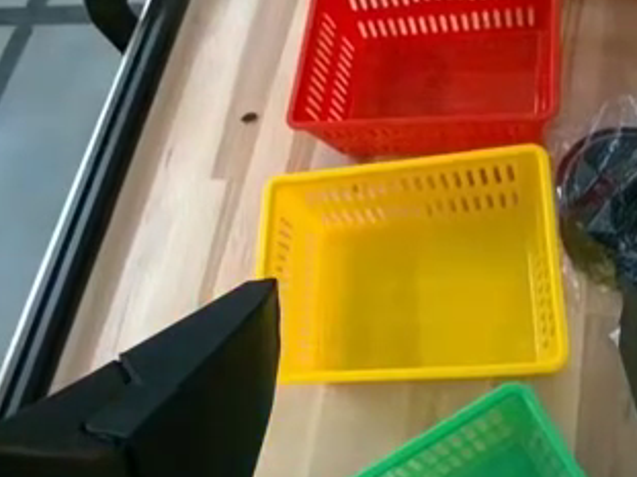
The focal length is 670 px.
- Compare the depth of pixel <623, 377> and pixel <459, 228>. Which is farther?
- Pixel <459, 228> is deeper.
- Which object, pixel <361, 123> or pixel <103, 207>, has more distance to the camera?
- That's pixel <103, 207>.
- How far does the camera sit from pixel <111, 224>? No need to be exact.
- I'd estimate 472 millimeters.
